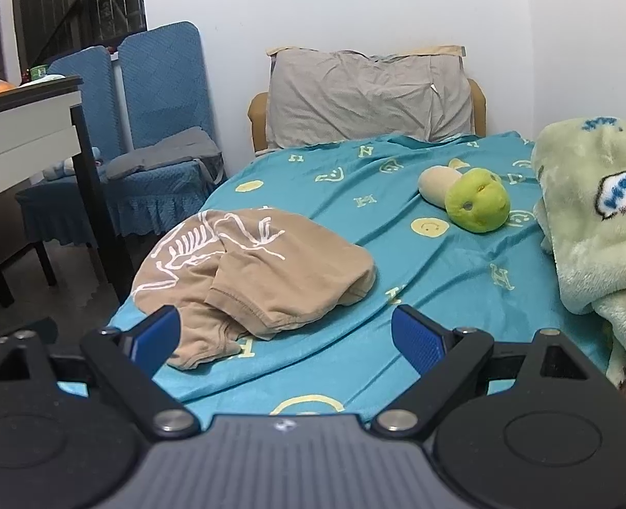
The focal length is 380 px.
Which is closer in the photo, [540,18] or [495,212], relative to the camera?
[495,212]

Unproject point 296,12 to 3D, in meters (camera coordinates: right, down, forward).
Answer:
(-0.048, -0.869, 1.184)

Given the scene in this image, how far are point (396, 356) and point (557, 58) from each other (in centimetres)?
121.1

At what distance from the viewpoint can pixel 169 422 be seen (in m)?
0.057

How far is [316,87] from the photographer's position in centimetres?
112.4

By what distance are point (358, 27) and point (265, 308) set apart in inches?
46.08

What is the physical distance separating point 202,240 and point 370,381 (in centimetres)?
29.8

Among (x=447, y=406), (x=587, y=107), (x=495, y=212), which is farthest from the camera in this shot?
(x=587, y=107)

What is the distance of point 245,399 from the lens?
1.131 ft

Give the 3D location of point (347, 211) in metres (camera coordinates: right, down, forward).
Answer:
(0.065, -0.081, 0.715)

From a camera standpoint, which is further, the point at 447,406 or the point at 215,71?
the point at 215,71

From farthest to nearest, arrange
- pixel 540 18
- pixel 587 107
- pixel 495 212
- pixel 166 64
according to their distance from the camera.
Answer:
pixel 166 64 → pixel 540 18 → pixel 587 107 → pixel 495 212

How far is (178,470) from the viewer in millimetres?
46

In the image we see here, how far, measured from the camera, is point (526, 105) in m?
1.236

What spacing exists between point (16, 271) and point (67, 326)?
2.257 ft

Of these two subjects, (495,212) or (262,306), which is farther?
(495,212)

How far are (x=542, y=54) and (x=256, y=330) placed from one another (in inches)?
53.83

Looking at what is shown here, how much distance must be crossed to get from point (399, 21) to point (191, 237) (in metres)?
1.134

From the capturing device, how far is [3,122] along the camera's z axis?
540 mm

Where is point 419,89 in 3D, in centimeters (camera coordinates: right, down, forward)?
(34.4, -51.0, 109.3)

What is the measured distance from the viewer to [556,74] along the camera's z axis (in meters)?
1.008

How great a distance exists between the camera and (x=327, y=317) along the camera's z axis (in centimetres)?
44.2

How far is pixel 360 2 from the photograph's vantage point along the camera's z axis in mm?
1142
